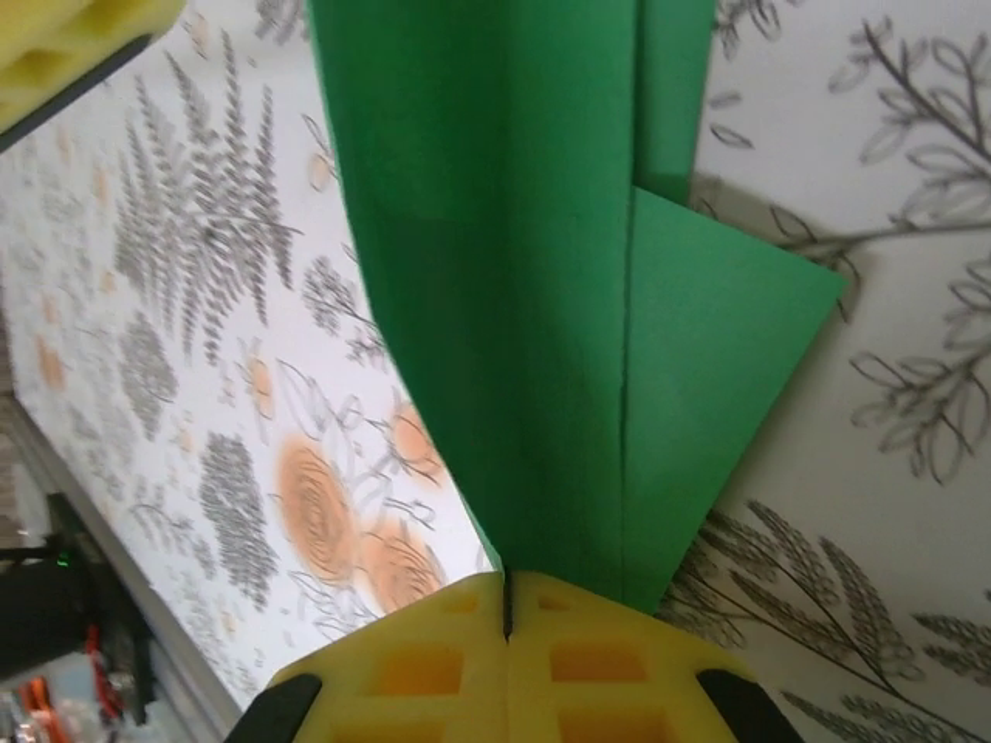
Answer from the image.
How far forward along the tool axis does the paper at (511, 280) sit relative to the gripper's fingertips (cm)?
Close to 2.7 centimetres.
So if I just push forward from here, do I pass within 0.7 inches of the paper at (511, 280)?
No.
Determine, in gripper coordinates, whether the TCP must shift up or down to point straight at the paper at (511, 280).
Move the gripper up.
